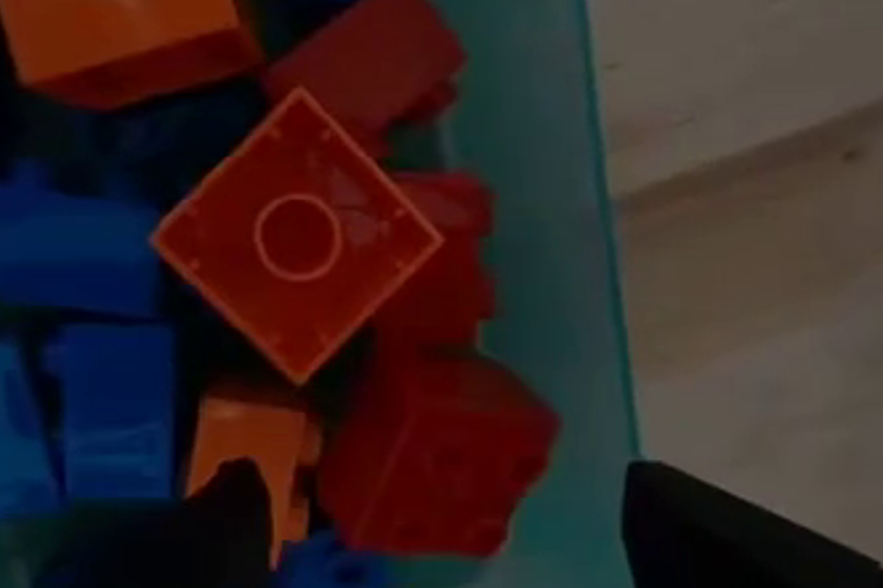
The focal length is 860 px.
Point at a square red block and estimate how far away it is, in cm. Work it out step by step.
Position in the image: (296, 235)
Opposite edges: (222, 314), (376, 160)
Size in the image = sqrt((376 - 222)**2 + (314 - 160)**2) = 218 px
Actual size ~ 3.2 cm
Depth = focal length * actual size / size in the image = 860 * 3.2 / 218 = 12.6 cm
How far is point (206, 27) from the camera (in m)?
0.12
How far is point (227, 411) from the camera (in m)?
0.15
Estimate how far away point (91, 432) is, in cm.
15.2
